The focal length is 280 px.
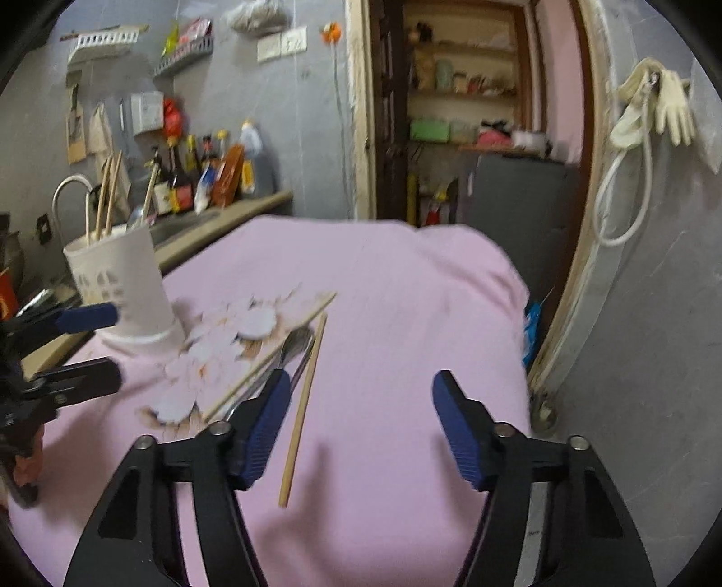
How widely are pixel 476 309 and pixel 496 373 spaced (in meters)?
0.083

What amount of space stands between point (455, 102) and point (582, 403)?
1.923 m

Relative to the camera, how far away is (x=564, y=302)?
0.748 metres

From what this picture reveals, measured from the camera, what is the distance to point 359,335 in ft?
0.814

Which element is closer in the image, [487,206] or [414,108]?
[487,206]

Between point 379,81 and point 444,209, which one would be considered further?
point 444,209

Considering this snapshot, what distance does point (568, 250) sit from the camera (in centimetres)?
74.1

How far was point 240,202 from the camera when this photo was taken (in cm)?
76.0

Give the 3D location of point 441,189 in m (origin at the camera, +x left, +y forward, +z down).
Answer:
(-0.606, 1.830, -0.809)

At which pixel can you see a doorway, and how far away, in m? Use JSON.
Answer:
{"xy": [474, 113], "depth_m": 1.485}

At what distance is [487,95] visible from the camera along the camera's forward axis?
1353 mm

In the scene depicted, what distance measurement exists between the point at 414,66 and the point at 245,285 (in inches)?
77.23

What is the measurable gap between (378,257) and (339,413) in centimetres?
23.3

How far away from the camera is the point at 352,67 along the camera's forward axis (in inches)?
22.00

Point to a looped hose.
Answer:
[627, 198]

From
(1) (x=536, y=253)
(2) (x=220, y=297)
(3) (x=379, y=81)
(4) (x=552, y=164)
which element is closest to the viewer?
(2) (x=220, y=297)

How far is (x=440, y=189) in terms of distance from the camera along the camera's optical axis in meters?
1.841

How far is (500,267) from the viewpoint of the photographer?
1.047ft

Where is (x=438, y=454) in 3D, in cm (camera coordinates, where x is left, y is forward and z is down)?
(-4.9, 14.6, 9.3)

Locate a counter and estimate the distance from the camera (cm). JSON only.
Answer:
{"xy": [225, 221], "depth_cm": 59.5}
